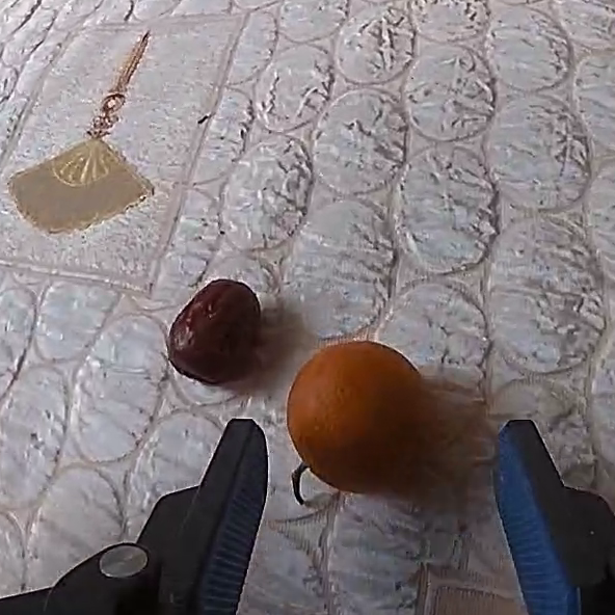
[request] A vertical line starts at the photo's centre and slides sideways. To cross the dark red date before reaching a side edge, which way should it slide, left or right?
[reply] Left.
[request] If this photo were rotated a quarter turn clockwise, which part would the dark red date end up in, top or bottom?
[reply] Top.
